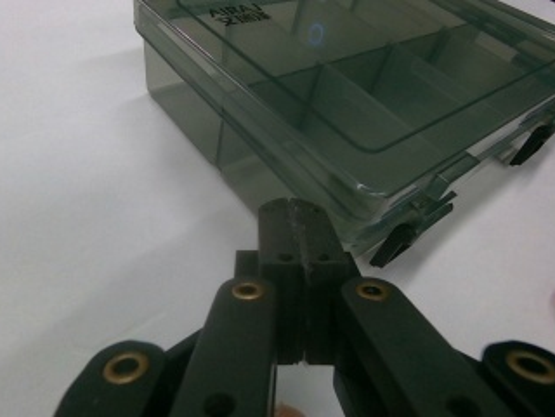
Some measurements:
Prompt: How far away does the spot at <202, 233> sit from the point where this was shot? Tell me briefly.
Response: 138 mm, roughly.

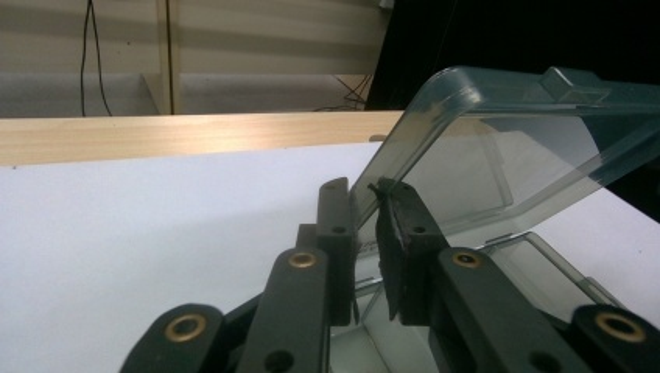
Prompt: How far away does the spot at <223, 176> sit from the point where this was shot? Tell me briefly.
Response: 275 mm, roughly.

